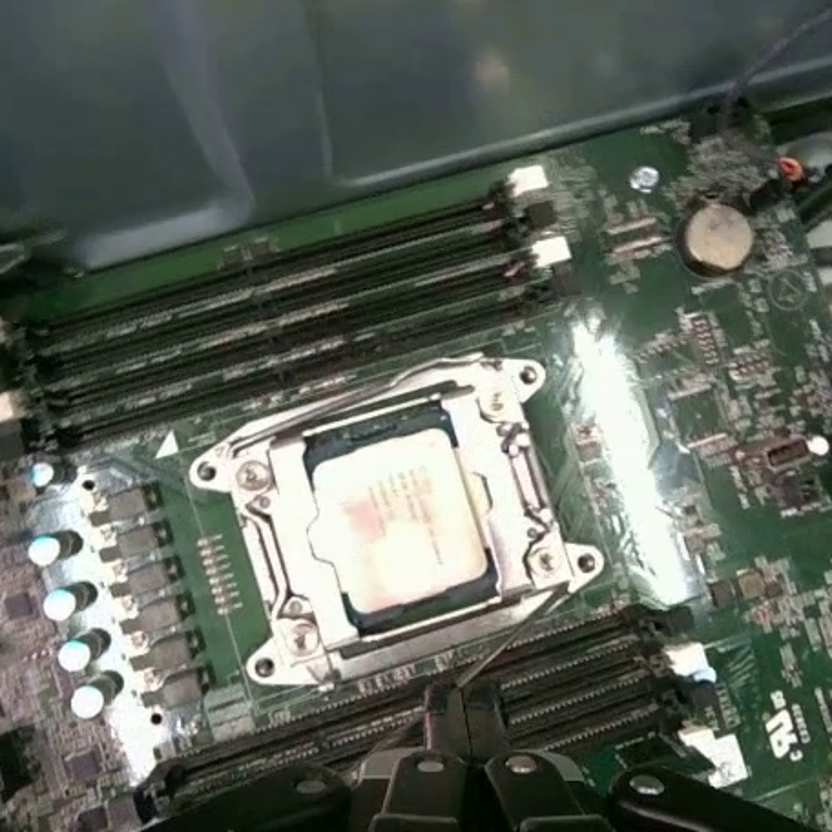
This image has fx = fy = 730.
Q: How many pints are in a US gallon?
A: There are 8 pints in a US gallon.
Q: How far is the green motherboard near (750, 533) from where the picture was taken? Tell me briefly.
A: The distance from the camera to the green motherboard near (750, 533) is 211 millimetres.
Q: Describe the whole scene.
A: A green circuit board sits inside a metal case, with a processor held in a silver frame near the middle. Rows of long dark slots run above and below it, and a round coin battery is at the upper right. Black gripper jaws come in from the bottom edge.
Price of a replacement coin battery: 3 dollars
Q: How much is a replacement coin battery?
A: 3 dollars
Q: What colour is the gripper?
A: The gripper is black.
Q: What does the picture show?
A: It shows a computer motherboard with a processor in its socket and a black gripper reaching in from the bottom edge.
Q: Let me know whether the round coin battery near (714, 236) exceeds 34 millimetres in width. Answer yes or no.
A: No
